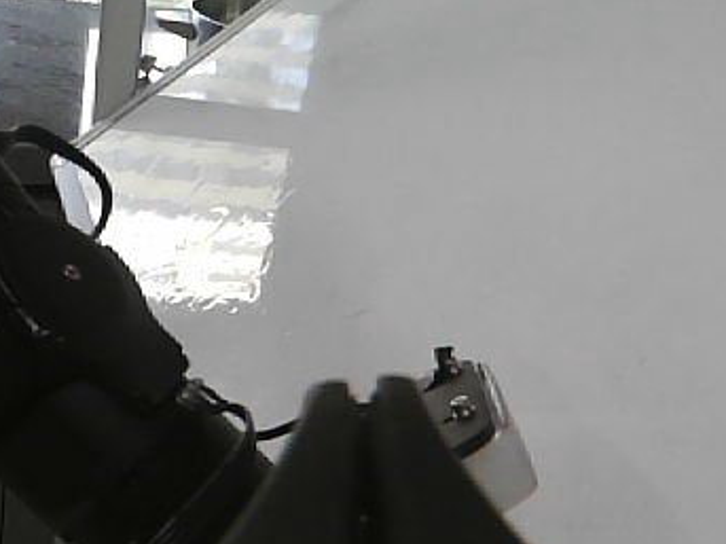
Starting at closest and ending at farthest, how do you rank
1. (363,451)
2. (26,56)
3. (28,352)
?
(363,451), (28,352), (26,56)

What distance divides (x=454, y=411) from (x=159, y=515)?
0.09 m

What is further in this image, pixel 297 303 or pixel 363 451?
pixel 297 303

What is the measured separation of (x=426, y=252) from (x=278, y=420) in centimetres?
11.9

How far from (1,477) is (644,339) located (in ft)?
0.89

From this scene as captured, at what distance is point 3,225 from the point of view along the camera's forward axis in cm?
29.2

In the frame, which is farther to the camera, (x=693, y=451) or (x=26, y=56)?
(x=26, y=56)

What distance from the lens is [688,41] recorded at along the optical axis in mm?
569

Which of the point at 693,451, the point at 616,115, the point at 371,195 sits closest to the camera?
the point at 693,451

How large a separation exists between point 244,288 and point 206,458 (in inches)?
13.01

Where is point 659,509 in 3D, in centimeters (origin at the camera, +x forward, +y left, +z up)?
(39.8, -11.1, -8.8)

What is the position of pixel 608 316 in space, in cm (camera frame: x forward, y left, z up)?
(47.0, -11.1, -2.0)

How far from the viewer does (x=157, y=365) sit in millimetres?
312

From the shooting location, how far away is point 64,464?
0.29 meters

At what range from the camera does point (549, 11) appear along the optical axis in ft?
2.18

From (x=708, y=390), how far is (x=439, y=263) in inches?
6.90

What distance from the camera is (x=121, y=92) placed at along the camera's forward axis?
927 mm

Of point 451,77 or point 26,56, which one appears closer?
point 451,77

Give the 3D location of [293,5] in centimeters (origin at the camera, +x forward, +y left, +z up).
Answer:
(89.3, 6.1, 23.4)

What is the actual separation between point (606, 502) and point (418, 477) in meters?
0.34

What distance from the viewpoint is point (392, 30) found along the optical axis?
0.76 m

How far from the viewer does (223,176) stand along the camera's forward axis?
74.8 cm

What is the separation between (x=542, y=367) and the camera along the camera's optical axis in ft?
1.55
